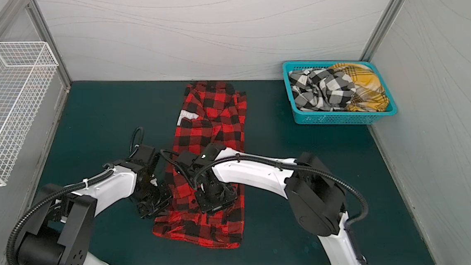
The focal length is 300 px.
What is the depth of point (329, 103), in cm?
107.8
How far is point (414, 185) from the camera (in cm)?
95.5
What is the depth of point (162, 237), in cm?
84.2
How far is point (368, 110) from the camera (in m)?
1.04
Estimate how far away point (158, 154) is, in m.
0.80
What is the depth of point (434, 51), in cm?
86.9
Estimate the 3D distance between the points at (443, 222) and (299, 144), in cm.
44.4
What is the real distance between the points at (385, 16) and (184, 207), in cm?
92.7
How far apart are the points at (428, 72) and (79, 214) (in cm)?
99.0
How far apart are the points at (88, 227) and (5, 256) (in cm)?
11.1
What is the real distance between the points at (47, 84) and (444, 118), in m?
1.07
